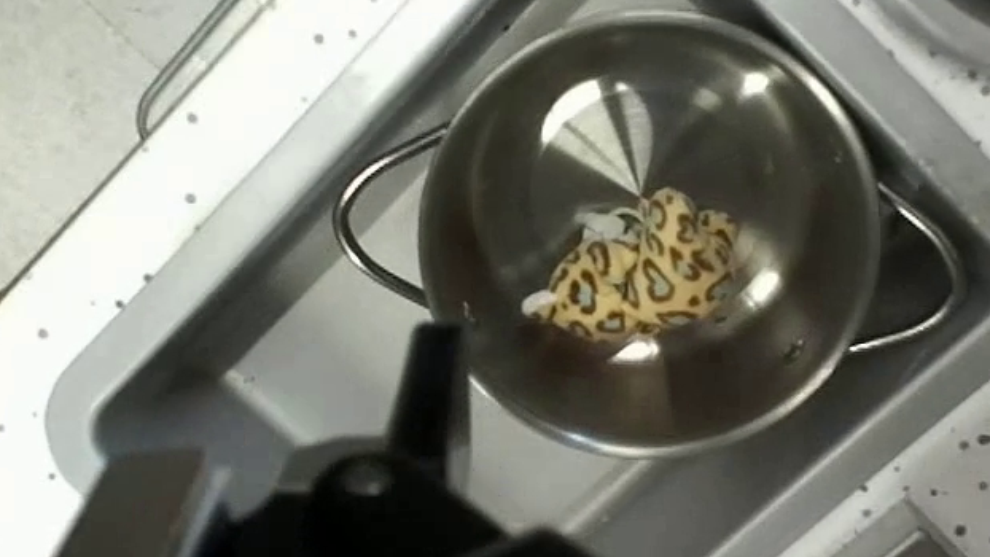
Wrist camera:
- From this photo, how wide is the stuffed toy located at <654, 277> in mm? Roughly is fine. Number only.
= 41
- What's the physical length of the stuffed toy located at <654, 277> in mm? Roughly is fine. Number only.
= 67
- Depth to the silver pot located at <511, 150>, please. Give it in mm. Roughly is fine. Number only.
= 332
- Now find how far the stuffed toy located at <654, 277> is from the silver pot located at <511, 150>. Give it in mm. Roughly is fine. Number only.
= 56
